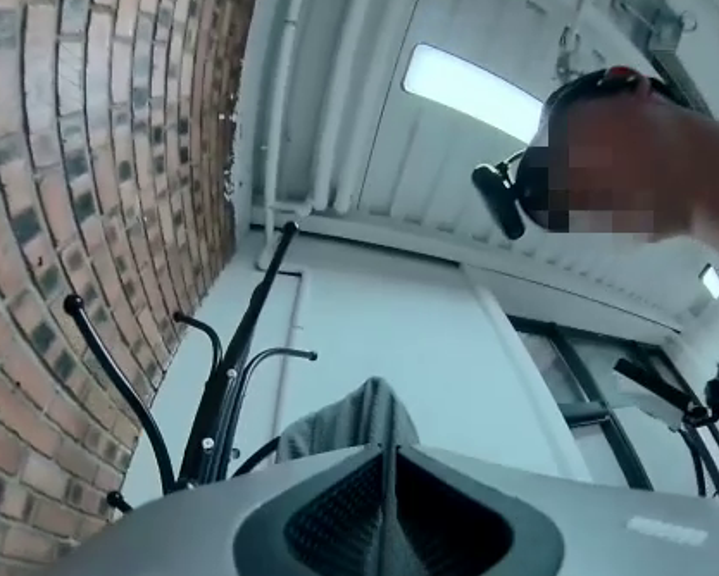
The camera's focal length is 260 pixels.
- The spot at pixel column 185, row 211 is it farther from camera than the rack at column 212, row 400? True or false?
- true
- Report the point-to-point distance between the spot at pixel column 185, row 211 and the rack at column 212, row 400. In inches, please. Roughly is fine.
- 27 inches
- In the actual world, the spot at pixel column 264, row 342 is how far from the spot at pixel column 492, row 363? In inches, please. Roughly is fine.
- 36 inches
